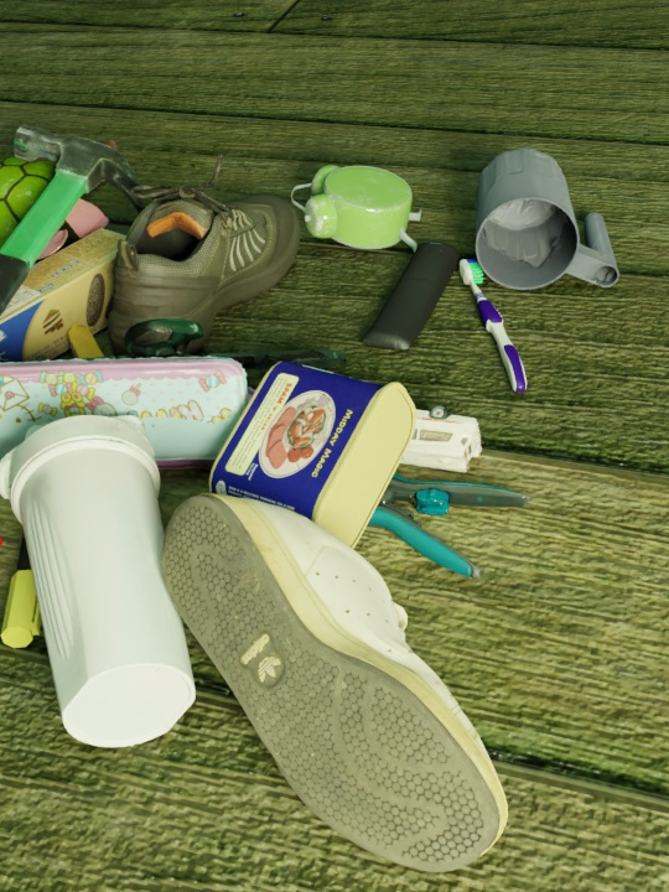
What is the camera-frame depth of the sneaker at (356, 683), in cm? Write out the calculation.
Edge pixels: (215, 495), (458, 869)
Real size across the view: about 24.1 cm
Size in the image = sqrt((458 - 215)^2 + (869 - 495)^2) = 446 px
Focal length: about 1140 px
Depth = focal length * real size / size in the image = 1140 * 24.1 / 446 = 61.6 cm
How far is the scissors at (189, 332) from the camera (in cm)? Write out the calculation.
Edge pixels: (125, 335), (343, 356)
Real size across the view: about 15.5 cm
Size in the image = sqrt((343 - 125)^2 + (356 - 335)^2) = 219 px
Depth = focal length * real size / size in the image = 1140 * 15.5 / 219 = 80.7 cm
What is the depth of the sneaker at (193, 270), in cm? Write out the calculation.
Edge pixels: (115, 263), (294, 263)
Real size across the view: about 14.7 cm
Size in the image = 294 - 115 = 179 px
Depth = focal length * real size / size in the image = 1140 * 14.7 / 179 = 93.6 cm
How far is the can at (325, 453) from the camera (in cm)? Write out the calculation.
Edge pixels: (243, 412), (395, 473)
Real size across the view: about 10.6 cm
Size in the image = sqrt((395 - 243)^2 + (473 - 412)^2) = 164 px
Depth = focal length * real size / size in the image = 1140 * 10.6 / 164 = 73.7 cm
